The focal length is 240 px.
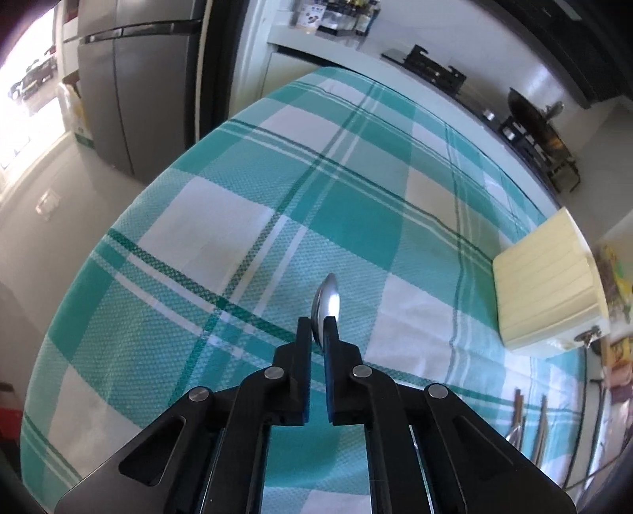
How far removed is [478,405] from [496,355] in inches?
2.37

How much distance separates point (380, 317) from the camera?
0.167m

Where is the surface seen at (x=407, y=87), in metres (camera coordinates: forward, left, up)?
(0.393, -0.198, 0.370)

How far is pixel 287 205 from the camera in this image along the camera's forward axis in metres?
0.186

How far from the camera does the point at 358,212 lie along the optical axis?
0.207m

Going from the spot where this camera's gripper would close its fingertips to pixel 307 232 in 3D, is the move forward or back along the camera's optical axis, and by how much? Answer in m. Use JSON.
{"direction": "forward", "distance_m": 0.050}

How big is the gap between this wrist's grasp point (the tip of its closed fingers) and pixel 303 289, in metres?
0.034

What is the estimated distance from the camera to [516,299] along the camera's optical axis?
0.195 meters

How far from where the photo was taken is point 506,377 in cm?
17.9

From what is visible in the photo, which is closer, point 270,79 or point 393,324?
point 393,324

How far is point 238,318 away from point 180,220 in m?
0.082

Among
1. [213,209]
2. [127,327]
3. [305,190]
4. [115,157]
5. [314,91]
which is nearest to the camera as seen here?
[127,327]

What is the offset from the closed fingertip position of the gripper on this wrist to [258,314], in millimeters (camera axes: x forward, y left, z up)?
(12, 33, 3)

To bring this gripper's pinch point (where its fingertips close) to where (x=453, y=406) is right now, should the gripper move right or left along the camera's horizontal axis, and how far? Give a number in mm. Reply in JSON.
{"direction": "right", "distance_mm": 45}

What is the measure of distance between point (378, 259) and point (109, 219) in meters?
1.195

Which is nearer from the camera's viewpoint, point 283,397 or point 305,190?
point 283,397

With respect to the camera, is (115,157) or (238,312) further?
(115,157)

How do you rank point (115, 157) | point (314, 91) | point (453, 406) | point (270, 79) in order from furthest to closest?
point (115, 157), point (270, 79), point (314, 91), point (453, 406)

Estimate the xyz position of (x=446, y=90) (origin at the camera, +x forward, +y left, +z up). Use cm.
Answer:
(46.2, -35.1, 45.7)

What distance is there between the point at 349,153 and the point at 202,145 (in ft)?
0.498

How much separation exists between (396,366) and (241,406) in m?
0.125

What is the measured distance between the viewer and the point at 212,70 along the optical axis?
41.5cm

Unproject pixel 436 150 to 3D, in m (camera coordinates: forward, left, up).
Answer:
(0.337, -0.201, 0.183)

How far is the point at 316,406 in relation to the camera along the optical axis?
0.416 feet

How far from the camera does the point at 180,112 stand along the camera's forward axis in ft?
1.786

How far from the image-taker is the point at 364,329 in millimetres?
159

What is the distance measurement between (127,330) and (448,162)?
1.459 ft
